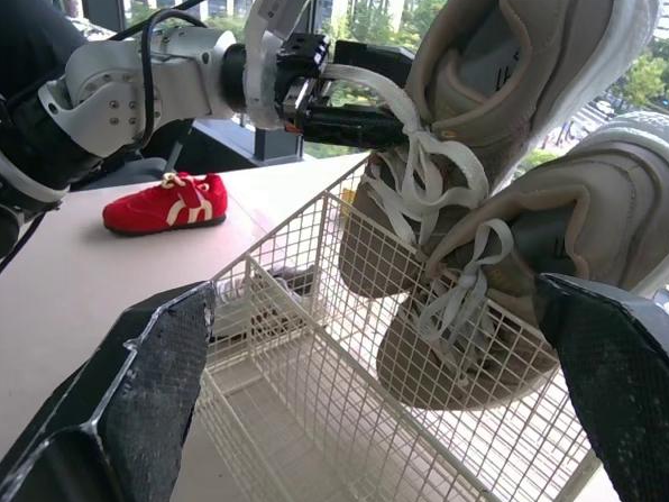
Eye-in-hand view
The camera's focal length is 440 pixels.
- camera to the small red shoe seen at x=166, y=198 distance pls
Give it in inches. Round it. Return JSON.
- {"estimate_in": 23}
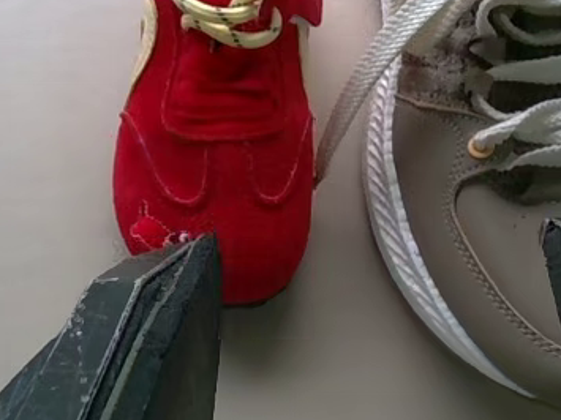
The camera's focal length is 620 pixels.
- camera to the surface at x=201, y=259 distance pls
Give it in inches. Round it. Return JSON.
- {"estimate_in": 3}
